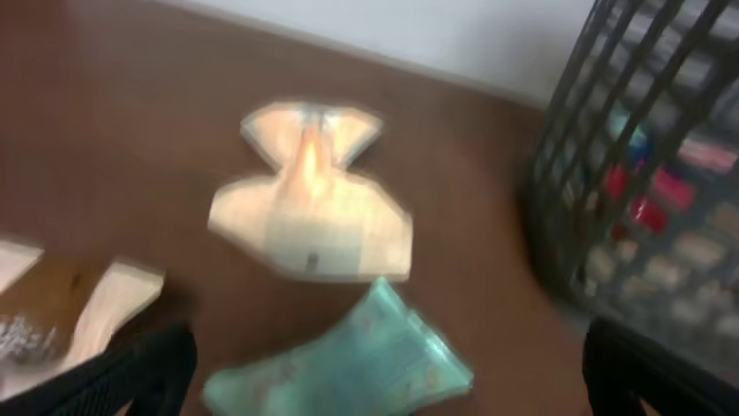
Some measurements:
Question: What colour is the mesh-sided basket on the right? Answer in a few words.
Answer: Black or dark grey

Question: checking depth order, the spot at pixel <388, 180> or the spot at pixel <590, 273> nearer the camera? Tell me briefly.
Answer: the spot at pixel <590, 273>

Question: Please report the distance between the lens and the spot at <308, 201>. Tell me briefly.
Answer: Close to 26.1 centimeters.

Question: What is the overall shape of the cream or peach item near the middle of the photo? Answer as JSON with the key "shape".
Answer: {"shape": "pinched near the top, flaring out above and below, like a bow or a tied bag"}

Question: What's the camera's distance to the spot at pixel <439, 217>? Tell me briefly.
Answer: Around 34.3 centimeters.

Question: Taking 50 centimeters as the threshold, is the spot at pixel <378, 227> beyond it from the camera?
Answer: No.

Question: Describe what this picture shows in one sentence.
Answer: A blurry view from a gripper shows a brown surface with a peach-coloured item, a pale green item and a partly visible brown and whitish item, beside a dark mesh basket holding colourful things.

